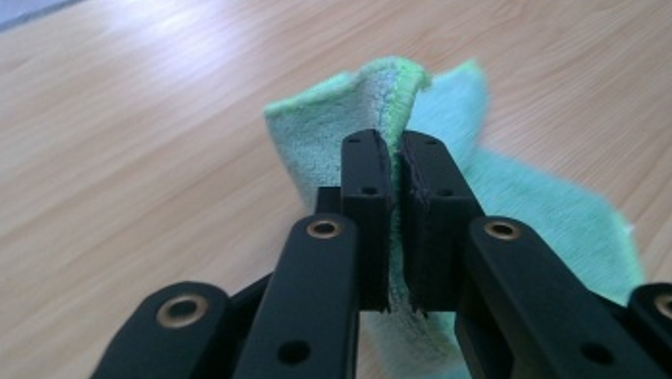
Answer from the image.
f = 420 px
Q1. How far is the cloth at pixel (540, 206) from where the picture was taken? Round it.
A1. 9 inches

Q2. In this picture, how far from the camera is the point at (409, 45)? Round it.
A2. 12 inches

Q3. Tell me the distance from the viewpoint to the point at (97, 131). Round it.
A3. 10 inches

